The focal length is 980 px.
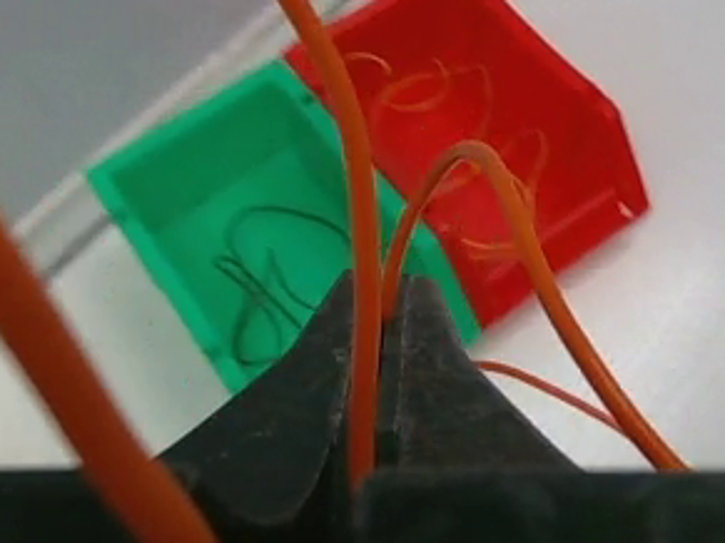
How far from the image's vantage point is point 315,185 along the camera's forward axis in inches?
22.65

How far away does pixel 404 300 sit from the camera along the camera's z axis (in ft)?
0.419

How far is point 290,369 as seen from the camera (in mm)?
104

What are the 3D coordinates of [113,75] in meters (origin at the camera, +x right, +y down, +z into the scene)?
(-0.144, -0.114, 0.568)

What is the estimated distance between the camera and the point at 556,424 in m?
0.514

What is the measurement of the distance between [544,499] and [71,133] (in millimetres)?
572

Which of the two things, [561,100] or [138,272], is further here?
[138,272]

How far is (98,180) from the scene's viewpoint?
0.501m

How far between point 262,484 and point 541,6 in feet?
1.954

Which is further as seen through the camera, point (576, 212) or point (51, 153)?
point (51, 153)

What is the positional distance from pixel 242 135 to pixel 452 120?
0.128m

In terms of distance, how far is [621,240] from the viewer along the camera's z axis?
55.4cm

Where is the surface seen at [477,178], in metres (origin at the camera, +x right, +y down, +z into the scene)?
(0.067, -0.055, 0.565)

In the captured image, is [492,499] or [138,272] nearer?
[492,499]

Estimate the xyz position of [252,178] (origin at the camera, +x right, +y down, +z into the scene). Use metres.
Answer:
(-0.064, -0.056, 0.577)

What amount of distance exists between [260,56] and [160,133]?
0.150 m

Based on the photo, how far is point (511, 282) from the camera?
50.6cm

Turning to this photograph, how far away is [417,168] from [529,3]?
0.492 feet

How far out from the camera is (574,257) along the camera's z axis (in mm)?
521

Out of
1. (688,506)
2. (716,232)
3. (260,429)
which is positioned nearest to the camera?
(688,506)

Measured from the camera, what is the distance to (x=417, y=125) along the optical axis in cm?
58.1

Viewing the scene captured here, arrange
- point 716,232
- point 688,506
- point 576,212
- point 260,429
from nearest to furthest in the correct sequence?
point 688,506 < point 260,429 < point 576,212 < point 716,232
